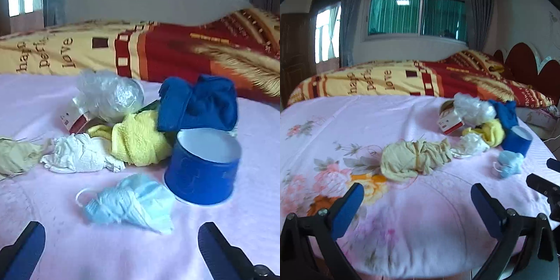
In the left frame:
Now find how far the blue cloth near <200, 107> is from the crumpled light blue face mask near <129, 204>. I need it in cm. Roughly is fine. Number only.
14
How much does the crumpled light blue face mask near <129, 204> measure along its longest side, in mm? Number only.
66
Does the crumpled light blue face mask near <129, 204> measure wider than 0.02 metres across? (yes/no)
yes
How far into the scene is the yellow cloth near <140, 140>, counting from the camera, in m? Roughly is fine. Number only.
0.22
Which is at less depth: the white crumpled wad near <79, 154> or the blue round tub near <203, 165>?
blue round tub
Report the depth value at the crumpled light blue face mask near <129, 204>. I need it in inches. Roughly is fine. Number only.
7
